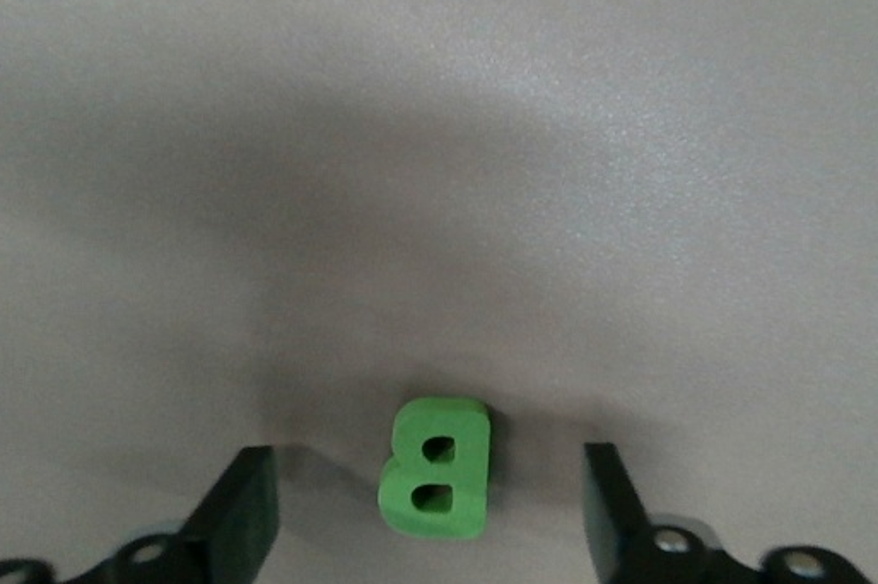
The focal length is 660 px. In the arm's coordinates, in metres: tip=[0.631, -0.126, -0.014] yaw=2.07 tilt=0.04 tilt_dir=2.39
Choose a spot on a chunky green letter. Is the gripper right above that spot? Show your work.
Chunky green letter: pixel (433, 487)
Spot straight below the gripper: (429, 467)
Offset right in the picture ≈ 0.001 m
Offset up in the picture ≈ 0.000 m
Picture right, in the arm's axes = (cos(yaw), sin(yaw)) = (cos(2.07), sin(2.07)) = (-0.479, 0.878)
Picture up, in the arm's axes = (-sin(yaw), cos(yaw)) = (-0.878, -0.479)
Move = offset right * picture right + offset up * picture up = 0.001 * (-0.479, 0.878) + 0.000 * (-0.878, -0.479) = (0.000, 0.001) m
Goal = tip + move = (0.631, -0.126) + (0.000, 0.001) = (0.631, -0.125) m
Distance to move = sqrt(0.000^2 + 0.001^2) = 0.001 m
Lined up (within 0.02 m)? 0.001 < 0.02, so yes
